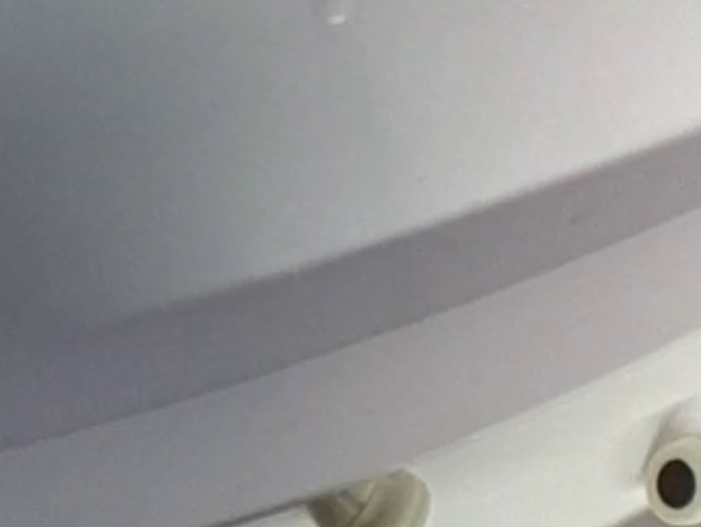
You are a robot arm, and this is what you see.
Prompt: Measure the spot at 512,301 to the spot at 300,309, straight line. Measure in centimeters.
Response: About 3.6 cm

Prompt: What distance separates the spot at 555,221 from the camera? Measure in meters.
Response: About 0.119 m

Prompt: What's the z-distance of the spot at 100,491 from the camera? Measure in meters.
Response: About 0.097 m

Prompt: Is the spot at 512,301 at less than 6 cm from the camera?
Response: No

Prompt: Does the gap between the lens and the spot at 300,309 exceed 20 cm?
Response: No

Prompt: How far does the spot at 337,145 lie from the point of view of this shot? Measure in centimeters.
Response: About 10.4 cm

